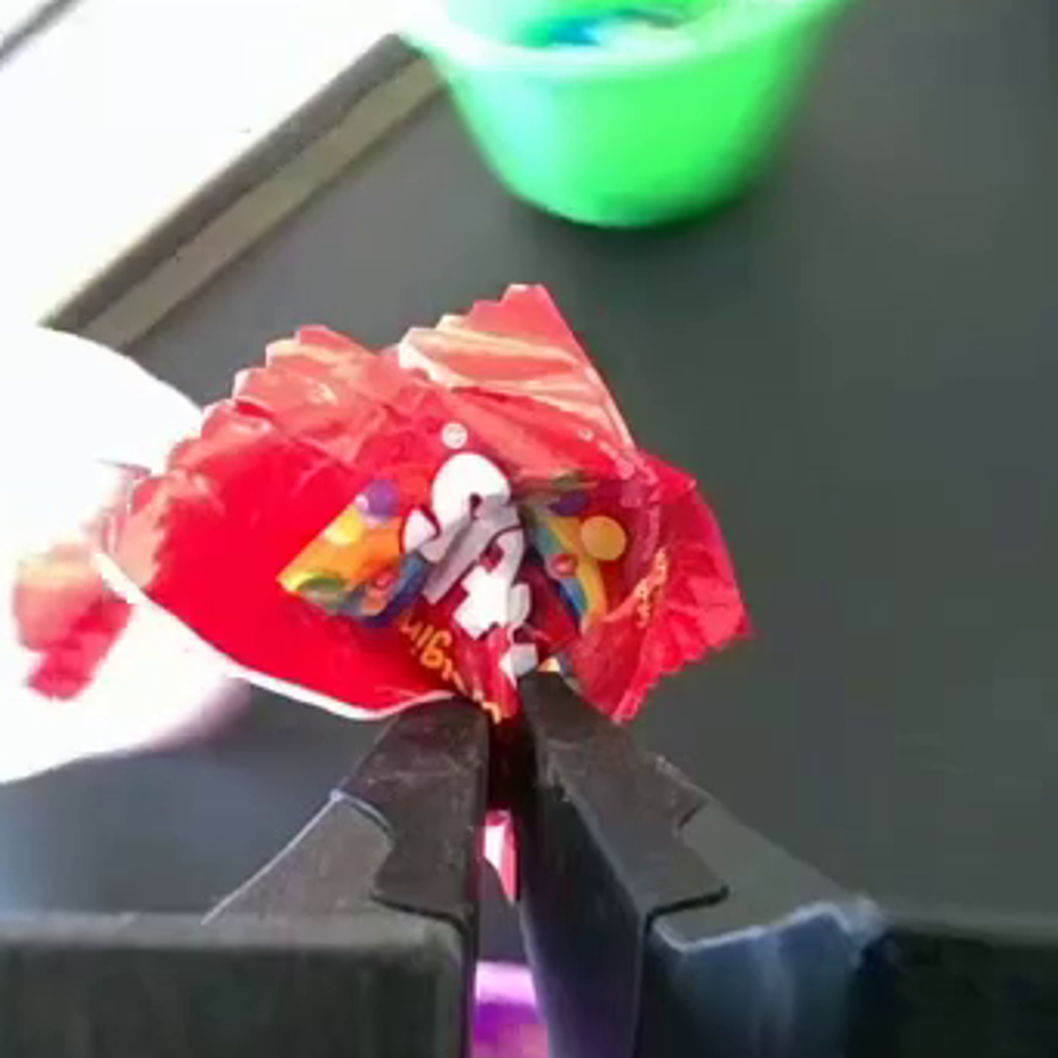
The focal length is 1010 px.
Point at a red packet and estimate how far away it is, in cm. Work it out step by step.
Pixel: (416, 536)
Edges: (260, 682), (615, 402)
Span in the image = √((615 - 260)² + (682 - 402)²) = 452 px
True span ≈ 5.1 cm
Distance = focal length × true span / span in the image = 1010 × 5.1 / 452 = 11.4 cm
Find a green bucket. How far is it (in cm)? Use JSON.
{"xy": [623, 128], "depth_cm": 32.2}
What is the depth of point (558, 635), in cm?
11.0
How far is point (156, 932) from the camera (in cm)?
3.5
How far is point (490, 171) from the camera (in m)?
0.448
